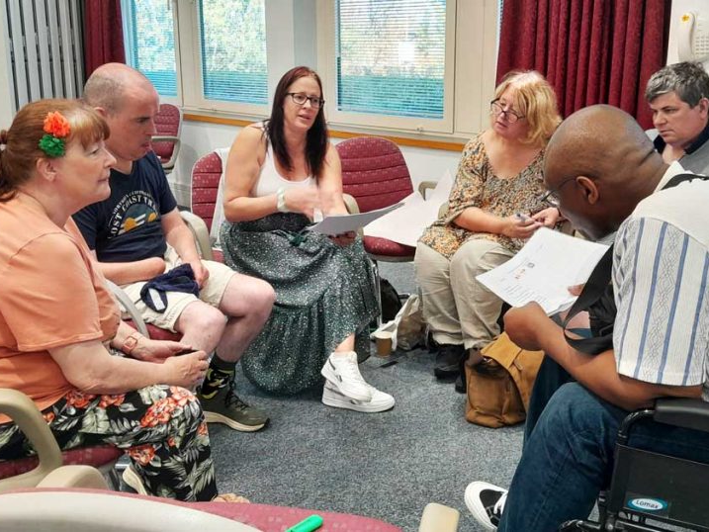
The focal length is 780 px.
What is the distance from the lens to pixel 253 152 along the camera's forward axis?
279 centimetres

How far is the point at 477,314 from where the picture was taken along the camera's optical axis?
110 inches

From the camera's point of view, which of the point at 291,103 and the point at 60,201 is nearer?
the point at 60,201

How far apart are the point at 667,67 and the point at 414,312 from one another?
4.37 feet

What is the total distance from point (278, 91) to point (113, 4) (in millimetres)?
3962

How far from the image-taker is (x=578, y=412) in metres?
1.37

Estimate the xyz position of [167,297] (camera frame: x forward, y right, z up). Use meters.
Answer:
(2.30, -0.54, -0.09)

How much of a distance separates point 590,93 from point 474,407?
183cm

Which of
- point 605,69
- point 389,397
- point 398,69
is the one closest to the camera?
point 389,397

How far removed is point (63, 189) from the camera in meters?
1.62

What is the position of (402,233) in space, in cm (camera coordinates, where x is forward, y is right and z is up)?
(316, 20, 13)

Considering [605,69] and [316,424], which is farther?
[605,69]

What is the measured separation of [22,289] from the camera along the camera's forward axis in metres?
1.45

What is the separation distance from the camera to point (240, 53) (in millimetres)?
5661

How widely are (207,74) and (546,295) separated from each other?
449 cm

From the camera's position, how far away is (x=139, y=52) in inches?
260

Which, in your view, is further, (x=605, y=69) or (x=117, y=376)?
(x=605, y=69)

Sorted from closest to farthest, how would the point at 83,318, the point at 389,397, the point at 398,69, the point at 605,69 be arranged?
1. the point at 83,318
2. the point at 389,397
3. the point at 605,69
4. the point at 398,69

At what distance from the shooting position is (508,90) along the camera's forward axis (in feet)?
9.32

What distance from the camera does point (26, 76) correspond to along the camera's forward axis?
6074mm

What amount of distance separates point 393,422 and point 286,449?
381 millimetres

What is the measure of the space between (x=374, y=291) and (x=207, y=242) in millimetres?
688

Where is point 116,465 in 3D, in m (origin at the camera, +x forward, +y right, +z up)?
(1.87, -0.56, -0.47)
